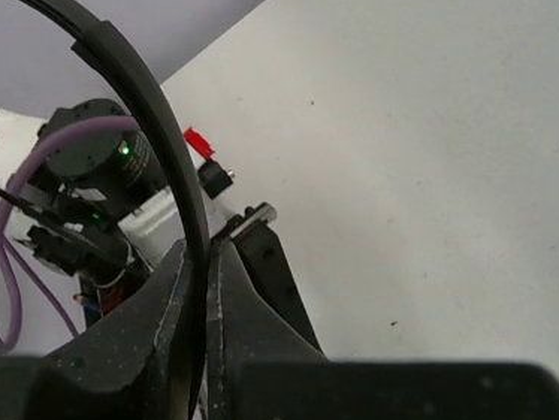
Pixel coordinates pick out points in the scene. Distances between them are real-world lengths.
The spot at pixel x=271, y=172 and the spot at pixel x=156, y=304 sit about 0.57m from each other.
Out of the spot at pixel x=295, y=180 and the spot at pixel x=156, y=304, the one further from the camera is the spot at pixel x=295, y=180.
The spot at pixel x=381, y=94 has a depth from the camera of 0.64m.
From the lens, the spot at pixel x=247, y=5 is about 0.89m away.
Looking through the camera, the spot at pixel x=543, y=45 is about 0.56m away.
The z-distance from the camera to the spot at pixel x=65, y=311 is 0.72m.
